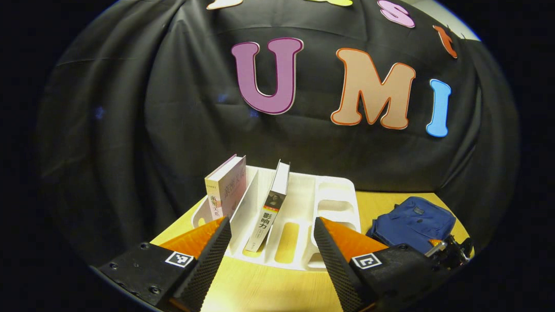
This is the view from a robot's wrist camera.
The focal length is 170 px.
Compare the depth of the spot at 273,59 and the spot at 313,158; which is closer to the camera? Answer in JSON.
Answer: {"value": "spot at 273,59"}
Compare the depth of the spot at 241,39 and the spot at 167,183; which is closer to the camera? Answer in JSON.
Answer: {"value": "spot at 241,39"}
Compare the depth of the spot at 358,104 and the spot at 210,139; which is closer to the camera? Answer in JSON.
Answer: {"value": "spot at 358,104"}
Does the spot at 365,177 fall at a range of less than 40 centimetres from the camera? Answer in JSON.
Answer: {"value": false}
